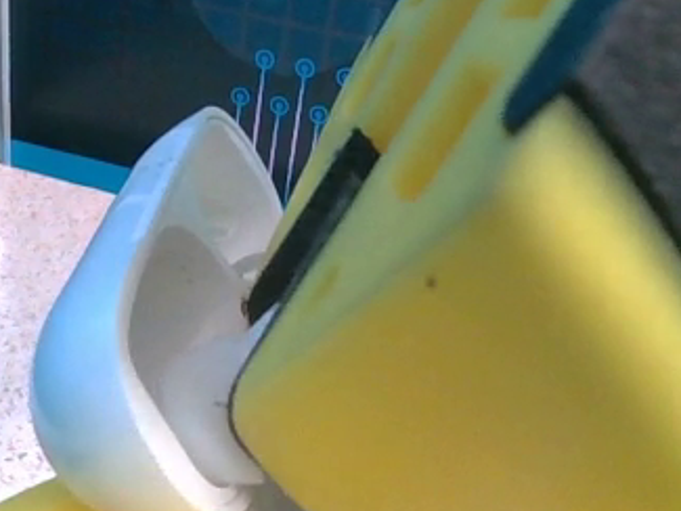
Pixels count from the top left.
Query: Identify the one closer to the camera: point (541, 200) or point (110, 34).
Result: The nearer one is point (541, 200).
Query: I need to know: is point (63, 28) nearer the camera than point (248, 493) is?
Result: no
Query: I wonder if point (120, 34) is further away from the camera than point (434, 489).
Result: yes
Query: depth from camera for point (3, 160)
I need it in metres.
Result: It's roughly 0.790 m from the lens.
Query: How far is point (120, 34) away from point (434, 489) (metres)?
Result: Roughly 0.727 m in a straight line.
